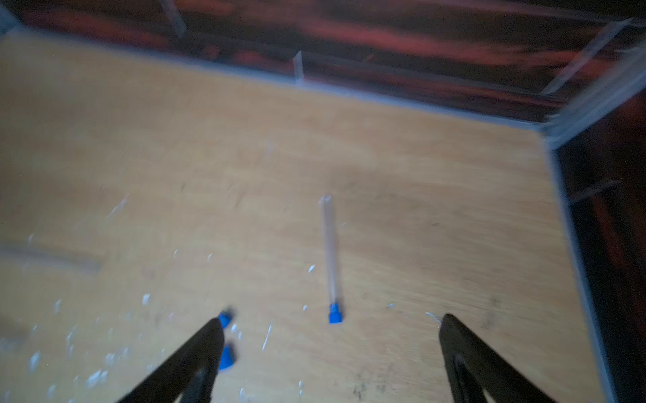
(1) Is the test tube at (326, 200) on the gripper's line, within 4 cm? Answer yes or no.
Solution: No.
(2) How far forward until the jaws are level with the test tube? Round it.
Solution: 24 cm.
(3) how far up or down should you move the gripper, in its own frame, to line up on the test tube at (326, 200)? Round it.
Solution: Down 7 cm.
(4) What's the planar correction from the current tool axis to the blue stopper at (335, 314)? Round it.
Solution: Right 1 cm, down 15 cm.
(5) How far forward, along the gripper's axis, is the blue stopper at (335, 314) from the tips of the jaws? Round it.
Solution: 12 cm.
